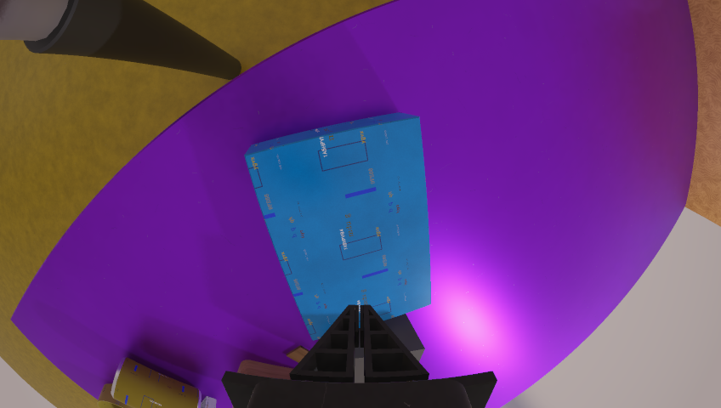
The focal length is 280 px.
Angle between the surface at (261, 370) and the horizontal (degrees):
90°
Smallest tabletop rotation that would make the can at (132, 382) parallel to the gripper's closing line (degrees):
38°
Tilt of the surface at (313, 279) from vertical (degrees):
90°
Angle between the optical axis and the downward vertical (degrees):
26°
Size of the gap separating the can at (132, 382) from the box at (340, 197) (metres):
0.211 meters
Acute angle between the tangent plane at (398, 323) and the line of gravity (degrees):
0°
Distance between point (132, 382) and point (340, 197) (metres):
0.354 meters
